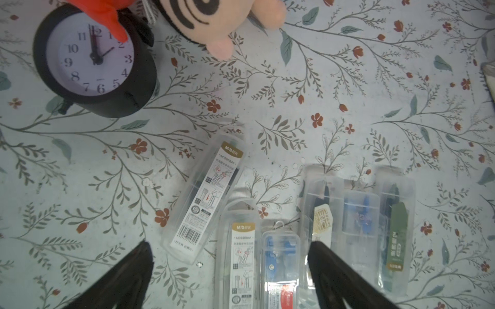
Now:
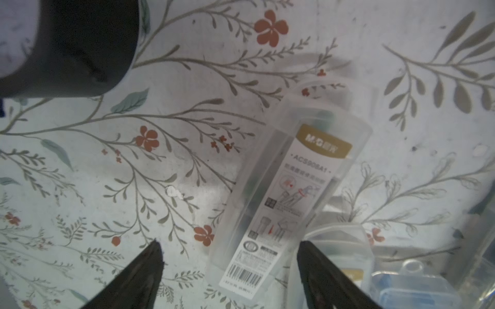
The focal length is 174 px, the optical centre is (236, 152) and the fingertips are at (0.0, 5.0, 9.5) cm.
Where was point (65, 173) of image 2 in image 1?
[61, 165]
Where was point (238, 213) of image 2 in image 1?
[190, 188]
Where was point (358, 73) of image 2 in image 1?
[247, 128]
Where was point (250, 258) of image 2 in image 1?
[194, 218]
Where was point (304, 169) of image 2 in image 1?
[224, 162]
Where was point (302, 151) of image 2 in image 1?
[223, 153]
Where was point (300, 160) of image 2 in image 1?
[222, 157]
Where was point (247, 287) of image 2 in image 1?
[190, 245]
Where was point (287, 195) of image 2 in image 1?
[216, 175]
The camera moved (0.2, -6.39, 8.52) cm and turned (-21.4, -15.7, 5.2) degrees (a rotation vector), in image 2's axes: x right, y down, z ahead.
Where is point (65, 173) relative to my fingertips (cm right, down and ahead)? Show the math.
Match in image 1: (61, 165)
Lens distortion: small
Without the rotation = (61, 165) rotated by (21.4, 15.7, -5.2) degrees = (134, 114)
Shift in x = 134 - 65 = 69 px
Pixels from centre = 134 - 236 = -102 px
Depth = (focal length * move right - pixels from centre * move ahead) / shift = (174 * 0.2 - (-102) * 8.52) / 69 = (34.8 - (-869.04)) / 69 = 903.84 / 69 = 13.1 cm
Right of the camera = (x - centre x) * depth / focal length = (65 - 236) * 13.1 / 174 = -12.9 cm
Down from the camera = (y - centre y) * depth / focal length = (173 - 152) * 13.1 / 174 = 1.6 cm
From the fingertips = (right, down, depth) - fingertips = (-12.9, 1.6, 13.1) - (0.0, 5.0, 9.5) = (-12.9, -3.4, 3.6) cm
Is that point where the fingertips would close? no
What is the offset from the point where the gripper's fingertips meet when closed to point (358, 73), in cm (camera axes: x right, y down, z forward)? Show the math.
Match in image 1: (247, 128)
Lens distortion: small
Without the rotation = (247, 128) rotated by (21.4, 15.7, -5.2) degrees = (297, 47)
Shift in x = 297 - 358 = -61 px
Pixels from centre = 297 - 236 = 61 px
Depth = (focal length * move right - pixels from centre * move ahead) / shift = (174 * 0.2 - 61 * 8.52) / (-61) = (34.8 - 519.72) / (-61) = -484.92 / (-61) = 7.9 cm
Right of the camera ≈ 5.6 cm
Down from the camera ≈ -3.4 cm
From the fingertips = (right, down, depth) - fingertips = (5.6, -3.4, 7.9) - (0.0, 5.0, 9.5) = (5.6, -8.4, -1.6) cm
Is that point where the fingertips would close? no
